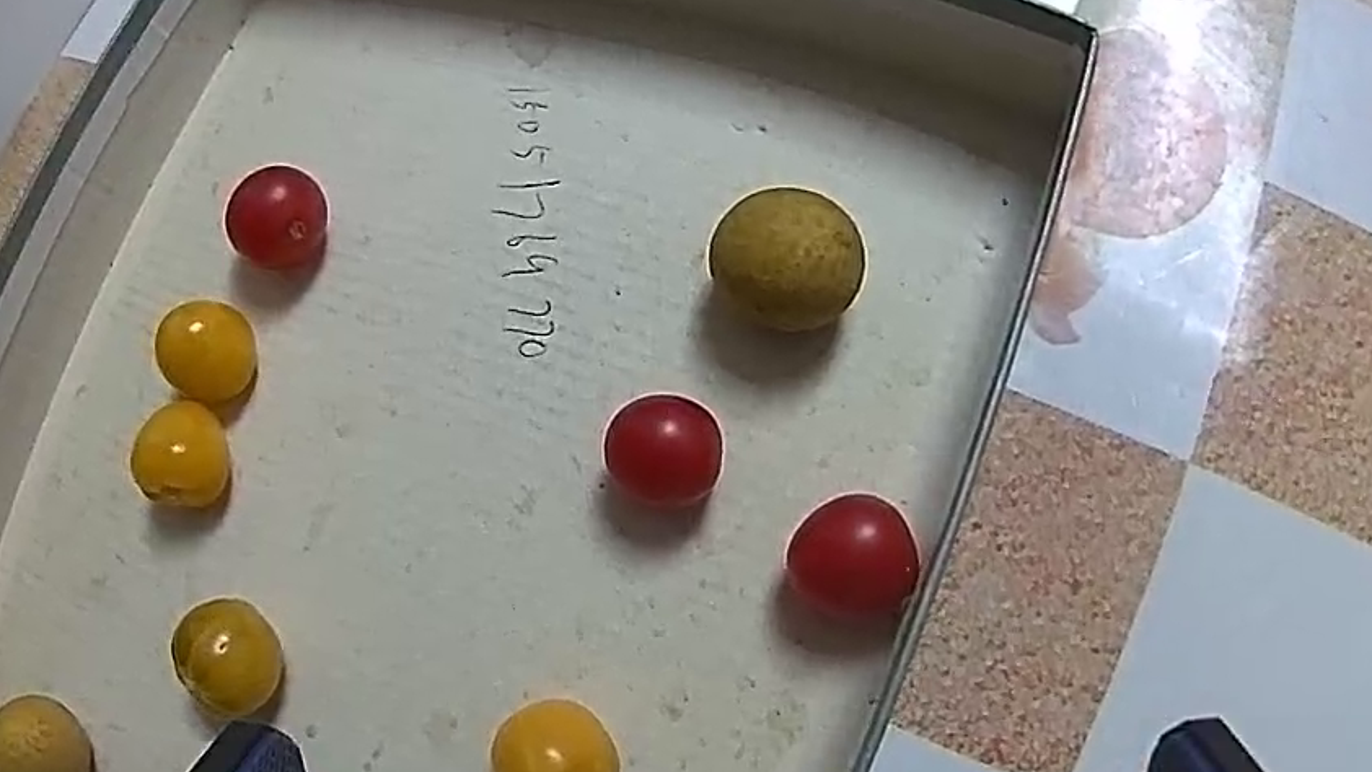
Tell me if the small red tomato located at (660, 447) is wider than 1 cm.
yes

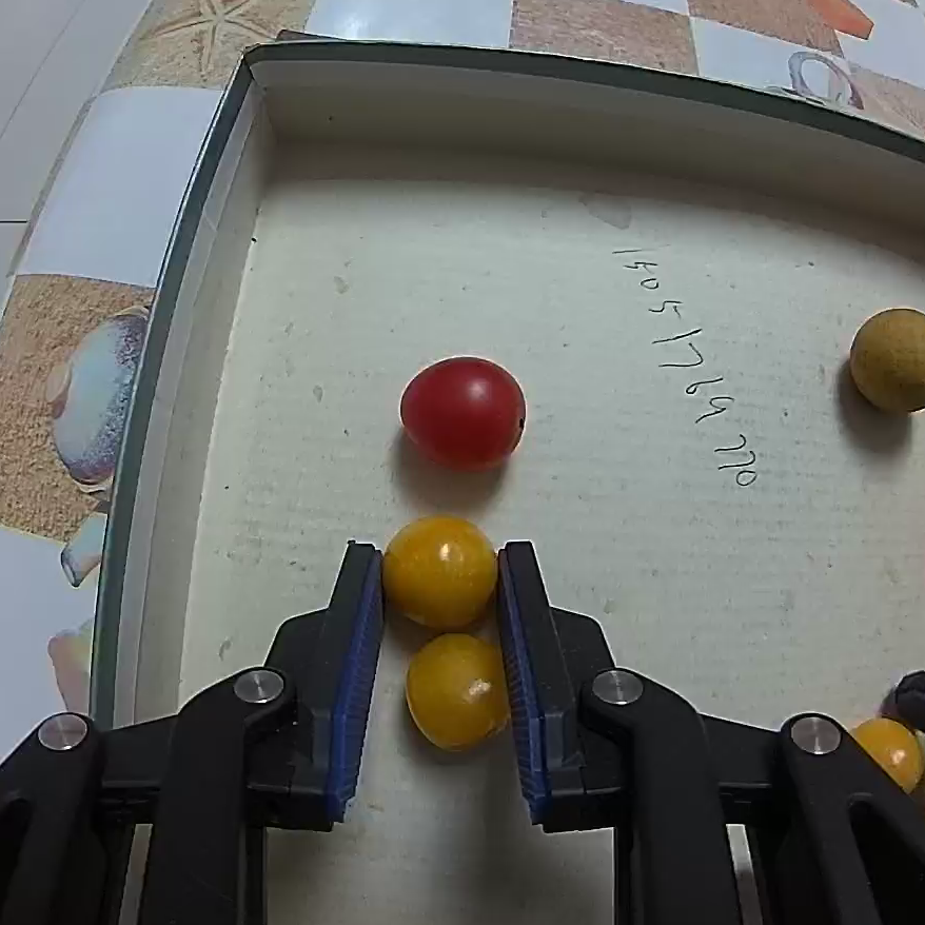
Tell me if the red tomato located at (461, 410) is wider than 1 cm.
yes

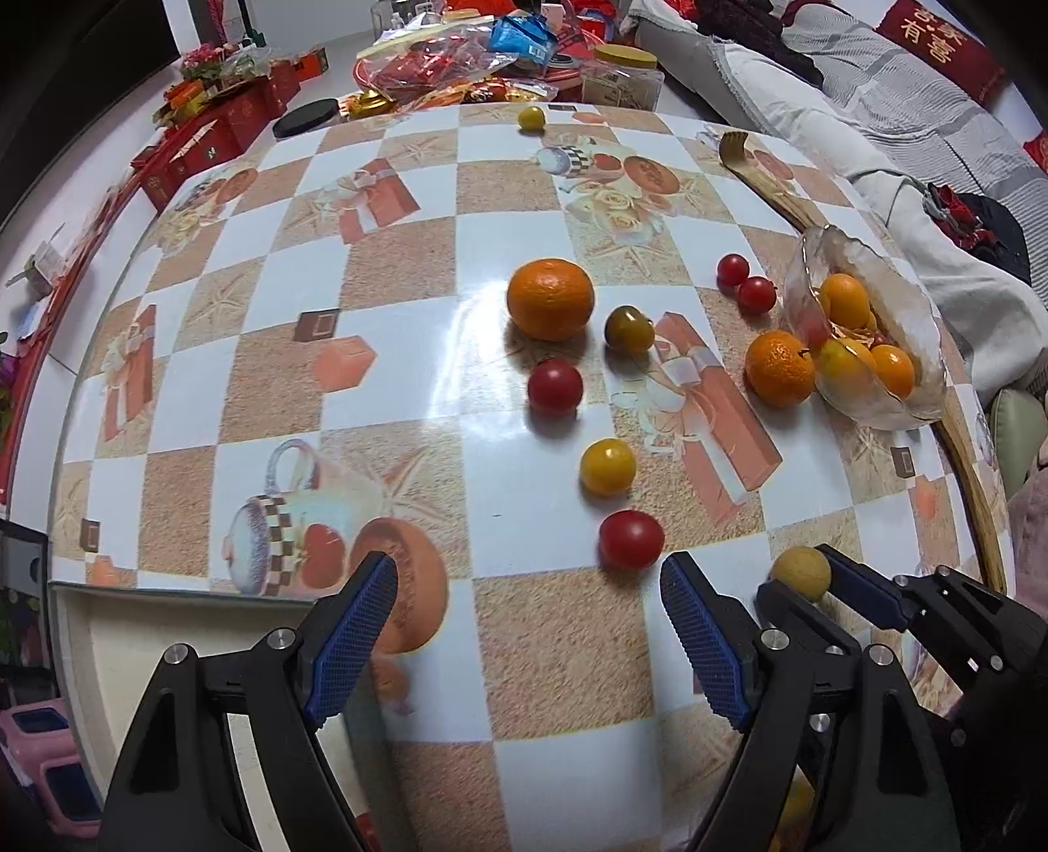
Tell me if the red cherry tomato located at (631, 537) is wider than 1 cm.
yes

